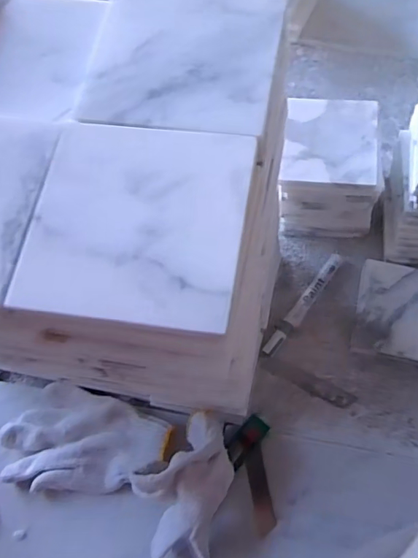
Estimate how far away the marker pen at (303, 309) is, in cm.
55.7
